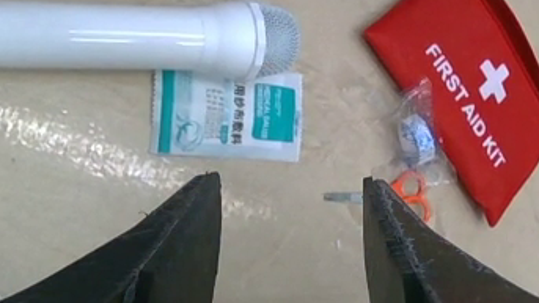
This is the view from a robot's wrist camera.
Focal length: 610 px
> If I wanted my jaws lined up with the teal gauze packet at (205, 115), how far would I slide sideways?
6.1 centimetres left
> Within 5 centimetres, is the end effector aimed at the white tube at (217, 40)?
no
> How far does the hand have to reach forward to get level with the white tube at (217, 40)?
about 16.1 centimetres
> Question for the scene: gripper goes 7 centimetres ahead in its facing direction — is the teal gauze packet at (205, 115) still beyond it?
yes
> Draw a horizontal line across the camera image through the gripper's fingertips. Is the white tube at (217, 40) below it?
no
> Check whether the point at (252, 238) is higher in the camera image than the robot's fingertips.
no
